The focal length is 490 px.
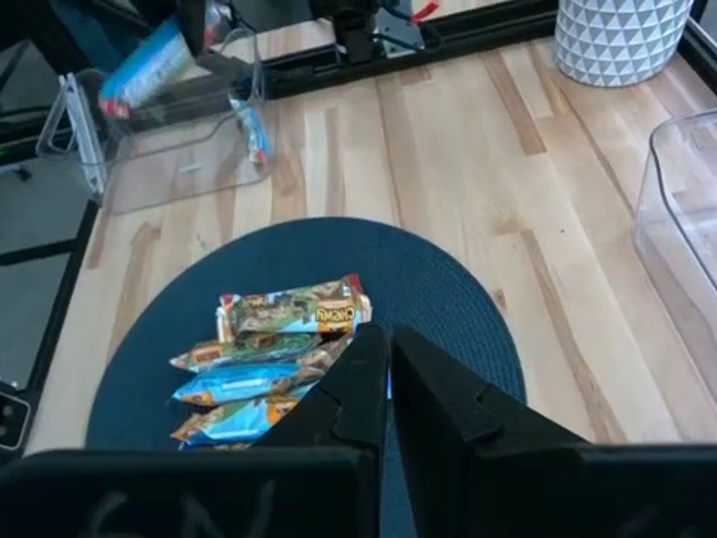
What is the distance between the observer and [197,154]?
557 millimetres

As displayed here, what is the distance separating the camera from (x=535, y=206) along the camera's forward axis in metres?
0.482

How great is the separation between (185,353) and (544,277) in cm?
32.9

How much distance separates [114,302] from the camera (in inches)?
20.41

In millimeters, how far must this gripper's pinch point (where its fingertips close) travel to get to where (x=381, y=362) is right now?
26

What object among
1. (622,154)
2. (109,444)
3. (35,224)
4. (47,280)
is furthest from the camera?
(35,224)

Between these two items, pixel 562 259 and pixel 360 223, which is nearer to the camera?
pixel 562 259

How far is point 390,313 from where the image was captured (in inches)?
17.38

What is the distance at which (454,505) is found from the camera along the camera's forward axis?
0.066 metres

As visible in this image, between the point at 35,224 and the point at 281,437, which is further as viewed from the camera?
the point at 35,224

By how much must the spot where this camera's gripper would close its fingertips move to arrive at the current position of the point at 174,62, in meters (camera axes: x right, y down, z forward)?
(-0.139, -0.164, 0.229)

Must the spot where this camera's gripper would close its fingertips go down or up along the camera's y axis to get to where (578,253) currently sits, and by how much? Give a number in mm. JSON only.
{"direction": "up", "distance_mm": 32}

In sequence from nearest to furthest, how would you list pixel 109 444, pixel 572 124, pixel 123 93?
1. pixel 123 93
2. pixel 109 444
3. pixel 572 124

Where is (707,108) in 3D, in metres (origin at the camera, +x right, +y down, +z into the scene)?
(0.365, -0.168, 0.509)

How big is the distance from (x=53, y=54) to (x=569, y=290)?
25.53 inches

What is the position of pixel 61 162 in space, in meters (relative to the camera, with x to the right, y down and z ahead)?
(-0.371, -0.134, 0.597)

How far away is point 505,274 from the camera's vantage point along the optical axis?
0.446 m

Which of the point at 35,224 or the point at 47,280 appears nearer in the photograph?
the point at 47,280

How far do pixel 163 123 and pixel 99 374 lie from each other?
1.237ft

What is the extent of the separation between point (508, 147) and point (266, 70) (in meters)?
0.361

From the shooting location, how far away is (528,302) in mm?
425

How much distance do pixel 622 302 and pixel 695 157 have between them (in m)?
0.188

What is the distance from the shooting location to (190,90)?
681 millimetres

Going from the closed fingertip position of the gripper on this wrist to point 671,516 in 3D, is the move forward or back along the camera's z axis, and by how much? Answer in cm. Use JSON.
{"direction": "back", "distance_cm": 7.3}

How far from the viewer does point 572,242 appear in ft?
1.476

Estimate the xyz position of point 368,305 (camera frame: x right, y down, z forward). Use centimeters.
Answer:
(0.8, 3.2, 43.2)

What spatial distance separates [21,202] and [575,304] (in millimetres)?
2336
